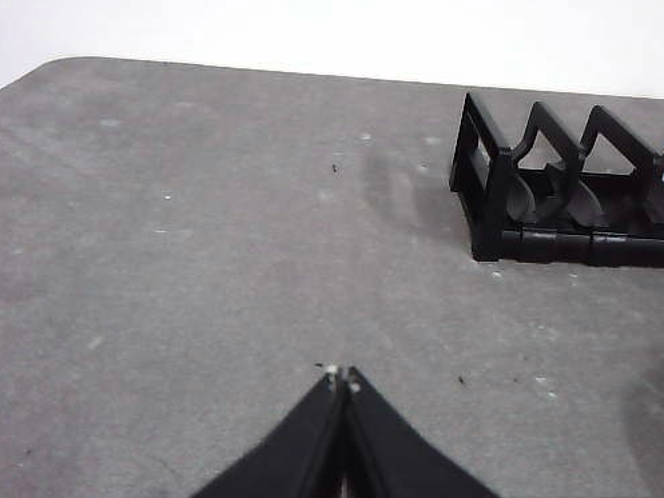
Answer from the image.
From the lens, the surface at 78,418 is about 10.6 inches away.
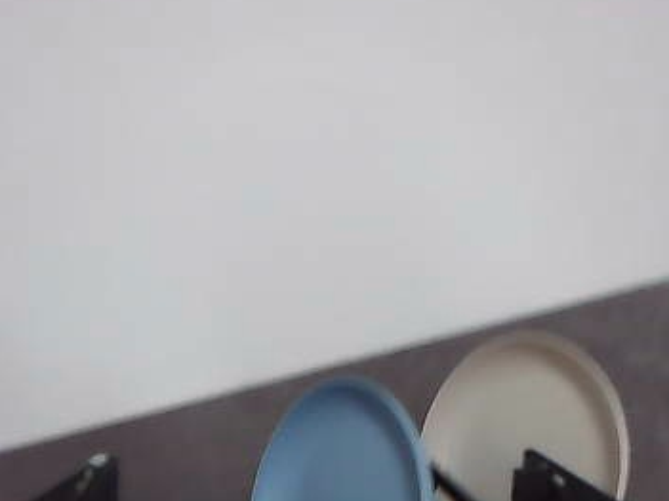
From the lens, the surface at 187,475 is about 32.0 inches away.
